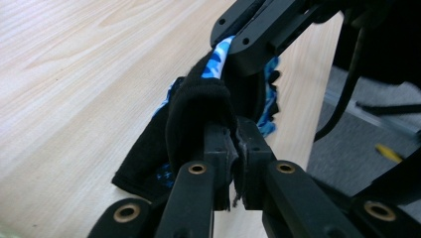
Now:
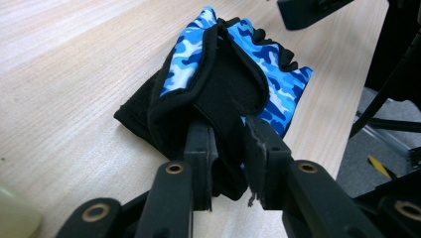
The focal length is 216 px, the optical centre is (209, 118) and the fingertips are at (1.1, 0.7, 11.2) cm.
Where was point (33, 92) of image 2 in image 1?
[49, 169]
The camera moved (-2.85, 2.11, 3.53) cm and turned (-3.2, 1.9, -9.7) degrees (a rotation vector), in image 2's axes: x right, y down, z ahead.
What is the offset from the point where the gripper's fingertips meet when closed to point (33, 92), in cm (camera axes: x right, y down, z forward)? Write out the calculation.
Match in image 1: (49, 169)
Lens distortion: small
With the camera's turn undone = (49, 169) rotated by (3.2, -1.9, 9.7) degrees = (34, 129)
Parallax in y = 129 − 92 = 37 px
Pixels from centre = 129 − 118 = 11 px
Depth = (focal length × move down − pixels from centre × move ahead) / parallax = (216 × 2.11 − 11 × 3.53) / 37 = (455.76 − 38.83) / 37 = 416.93 / 37 = 11.3 cm
Right of the camera = (x − centre x) × depth / focal length = (33 − 209) × 11.3 / 216 = -9.2 cm
Down from the camera = (y − centre y) × depth / focal length = (92 − 118) × 11.3 / 216 = -1.4 cm
From the fingertips = (right, down, depth) − fingertips = (-9.2, -1.4, 11.3) − (1.1, 0.7, 11.2) = (-10.3, -2.1, 0.1) cm
Would the fingertips close on that exact spot? no
